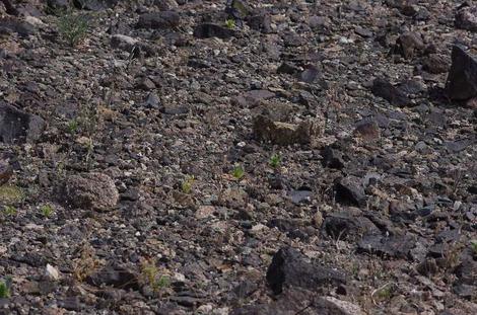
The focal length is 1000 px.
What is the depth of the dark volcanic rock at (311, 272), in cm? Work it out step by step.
Opposite edges: (266, 280), (342, 273)
Physical size ≈ 37.5 cm
Size in pixels = sqrt((342 - 266)^2 + (280 - 273)^2) = 76 px
Depth = focal length * physical size / size in pixels = 1000 * 37.5 / 76 = 493.4 cm
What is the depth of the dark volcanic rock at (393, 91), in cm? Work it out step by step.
Opposite edges: (372, 82), (410, 103)
Physical size ≈ 32.9 cm
Size in pixels = sqrt((410 - 372)^2 + (103 - 82)^2) = 43 px
Depth = focal length * physical size / size in pixels = 1000 * 32.9 / 43 = 765.1 cm
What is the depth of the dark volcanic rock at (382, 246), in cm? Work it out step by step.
Opposite edges: (357, 245), (414, 245)
Physical size ≈ 31.8 cm
Size in pixels = 414 - 357 = 57 px
Depth = focal length * physical size / size in pixels = 1000 * 31.8 / 57 = 557.9 cm
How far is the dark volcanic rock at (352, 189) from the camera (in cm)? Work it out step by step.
Opposite edges: (334, 190), (365, 191)
Physical size ≈ 18.1 cm
Size in pixels = sqrt((365 - 334)^2 + (191 - 190)^2) = 31 px
Depth = focal length * physical size / size in pixels = 1000 * 18.1 / 31 = 583.9 cm
